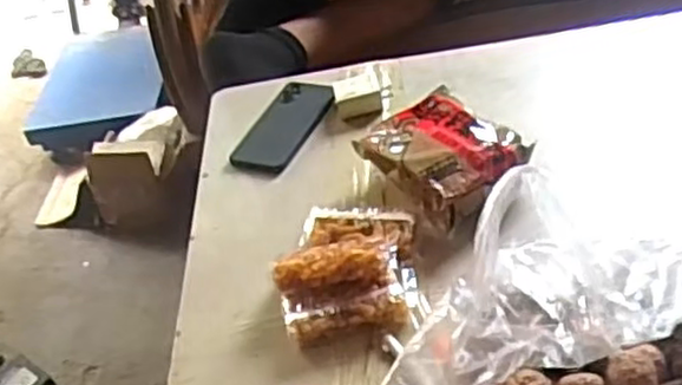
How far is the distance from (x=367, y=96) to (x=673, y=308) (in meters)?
0.518

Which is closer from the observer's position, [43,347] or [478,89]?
[478,89]

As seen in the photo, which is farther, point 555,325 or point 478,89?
point 478,89

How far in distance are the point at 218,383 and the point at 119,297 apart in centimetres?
68.3

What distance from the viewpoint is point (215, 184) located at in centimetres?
93.9

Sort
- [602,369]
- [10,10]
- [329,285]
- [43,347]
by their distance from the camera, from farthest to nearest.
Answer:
[10,10] > [43,347] > [329,285] > [602,369]

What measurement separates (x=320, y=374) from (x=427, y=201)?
0.195 metres

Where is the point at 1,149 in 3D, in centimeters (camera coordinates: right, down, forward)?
(-71.1, -9.0, 175.2)

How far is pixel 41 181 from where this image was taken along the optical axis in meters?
1.671

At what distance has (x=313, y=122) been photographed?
0.994 m

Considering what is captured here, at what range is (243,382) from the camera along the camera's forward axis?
749mm

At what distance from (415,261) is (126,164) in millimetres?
843

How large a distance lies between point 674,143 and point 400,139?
1.008 ft

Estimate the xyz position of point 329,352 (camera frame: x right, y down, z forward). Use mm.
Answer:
(-10, 143, 749)

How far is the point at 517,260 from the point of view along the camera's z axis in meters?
0.612

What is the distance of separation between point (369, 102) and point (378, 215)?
0.209 m

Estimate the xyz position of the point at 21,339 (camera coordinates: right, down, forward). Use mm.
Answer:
(-546, 251, 1428)

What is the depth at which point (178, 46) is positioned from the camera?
136.8 centimetres

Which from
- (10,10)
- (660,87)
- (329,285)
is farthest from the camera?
(10,10)

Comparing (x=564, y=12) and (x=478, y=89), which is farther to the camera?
(x=564, y=12)

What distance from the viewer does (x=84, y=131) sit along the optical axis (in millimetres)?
1666

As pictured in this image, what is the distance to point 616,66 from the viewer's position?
39.33 inches

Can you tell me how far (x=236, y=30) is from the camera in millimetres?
1176
